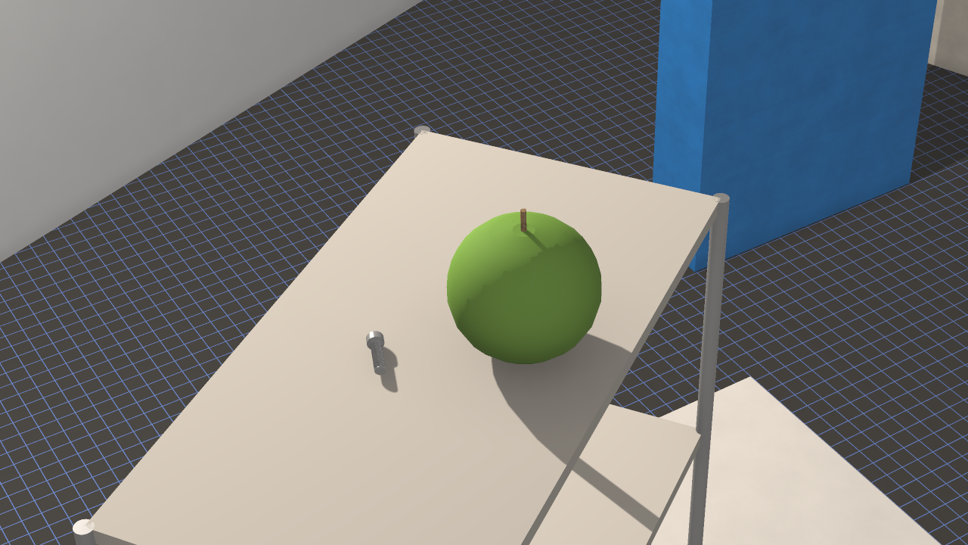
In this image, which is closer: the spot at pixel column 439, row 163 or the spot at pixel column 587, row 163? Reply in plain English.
Out of the spot at pixel column 439, row 163 and the spot at pixel column 587, row 163, closest to the camera is the spot at pixel column 439, row 163.
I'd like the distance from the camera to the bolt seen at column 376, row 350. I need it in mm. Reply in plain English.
The range from the camera to the bolt seen at column 376, row 350 is 747 millimetres.
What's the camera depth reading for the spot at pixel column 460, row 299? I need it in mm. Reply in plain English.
The spot at pixel column 460, row 299 sits 722 millimetres from the camera.
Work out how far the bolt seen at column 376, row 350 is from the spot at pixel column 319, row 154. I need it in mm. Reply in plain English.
distance from the bolt seen at column 376, row 350 to the spot at pixel column 319, row 154 is roughly 2844 millimetres
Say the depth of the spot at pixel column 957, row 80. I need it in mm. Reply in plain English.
The depth of the spot at pixel column 957, row 80 is 3734 millimetres.
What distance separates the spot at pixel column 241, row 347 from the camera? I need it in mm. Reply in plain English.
From the viewpoint of this photo, the spot at pixel column 241, row 347 is 761 millimetres away.
